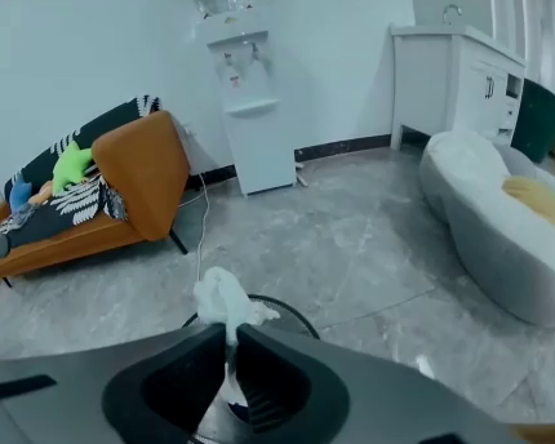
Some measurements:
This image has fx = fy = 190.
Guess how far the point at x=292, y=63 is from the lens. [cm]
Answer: Somewhere near 90cm.
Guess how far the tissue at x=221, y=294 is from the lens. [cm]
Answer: Somewhere near 11cm.
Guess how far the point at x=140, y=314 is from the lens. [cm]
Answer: Somewhere near 53cm.
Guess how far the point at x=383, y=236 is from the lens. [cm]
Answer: Somewhere near 72cm.
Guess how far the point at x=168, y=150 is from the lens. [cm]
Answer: Somewhere near 77cm.
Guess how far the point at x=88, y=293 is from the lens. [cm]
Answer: Somewhere near 59cm.
